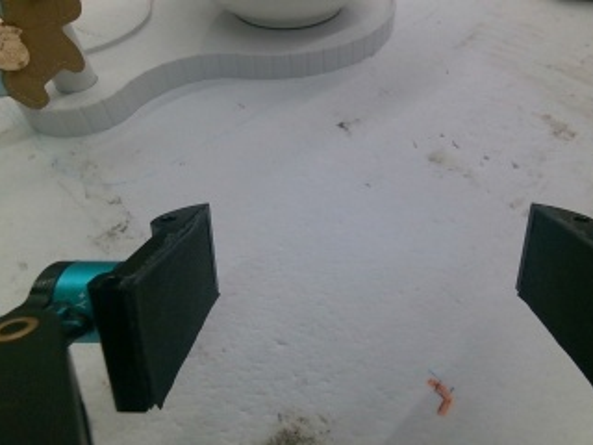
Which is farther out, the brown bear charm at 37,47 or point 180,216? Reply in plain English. The brown bear charm at 37,47 is deeper.
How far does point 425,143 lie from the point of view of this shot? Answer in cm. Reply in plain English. Looks like 20.3 cm.
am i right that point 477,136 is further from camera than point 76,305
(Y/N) Y
